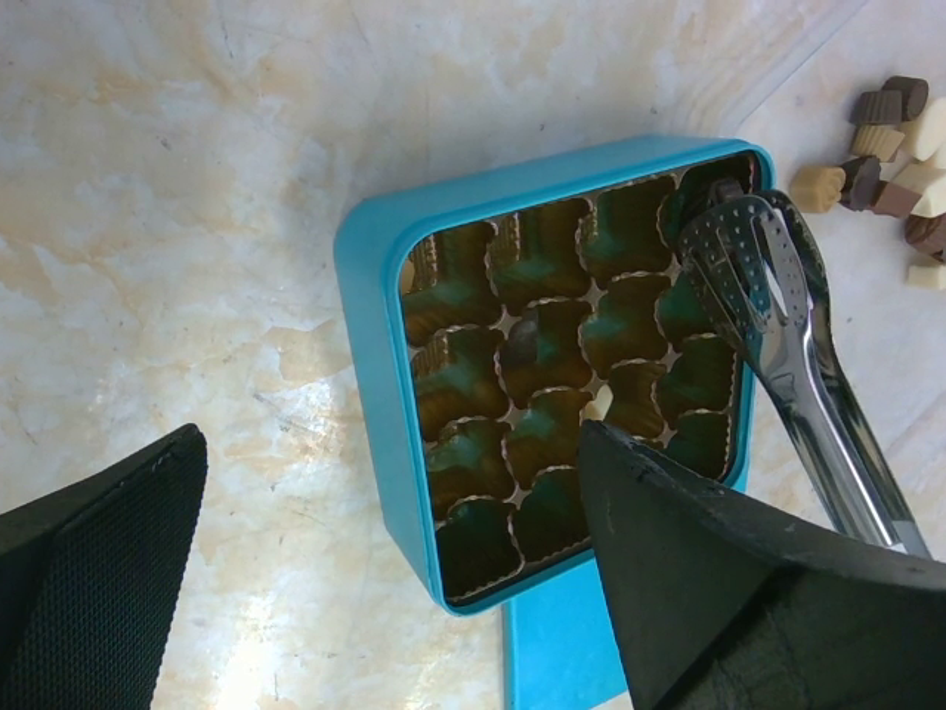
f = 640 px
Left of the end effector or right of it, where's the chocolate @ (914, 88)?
right
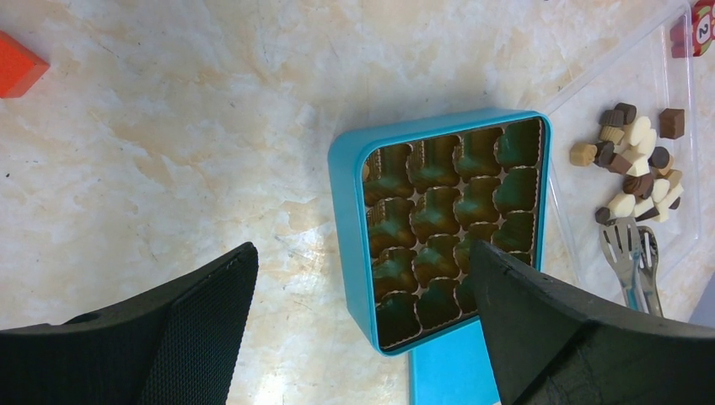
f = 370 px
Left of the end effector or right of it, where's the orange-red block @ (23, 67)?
left
